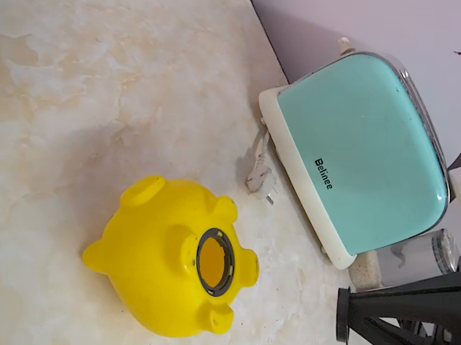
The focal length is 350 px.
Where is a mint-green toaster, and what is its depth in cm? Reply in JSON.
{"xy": [358, 151], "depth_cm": 46.7}
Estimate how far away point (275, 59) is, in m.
0.625
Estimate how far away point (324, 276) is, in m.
0.526
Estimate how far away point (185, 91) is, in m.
0.427
